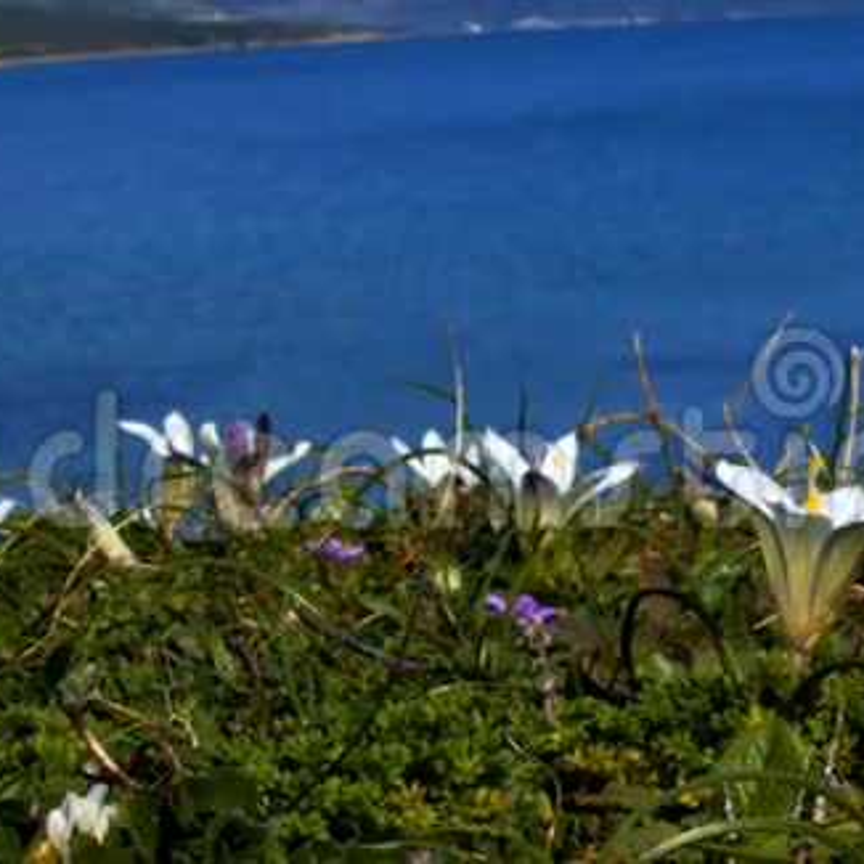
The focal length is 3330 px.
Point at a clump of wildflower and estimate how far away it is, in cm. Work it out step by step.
Position in the image: (534, 640)
Edges: (518, 597), (557, 708)
Size in pixels = sqrt((557 - 518)^2 + (708 - 597)^2) = 118 px
Actual size ≈ 2.2 cm
Distance from the camera = focal length * actual size / size in pixels = 3330 * 2.2 / 118 = 62.1 cm
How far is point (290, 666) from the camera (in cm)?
62.7
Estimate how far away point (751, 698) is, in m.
0.598
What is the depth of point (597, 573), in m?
0.688
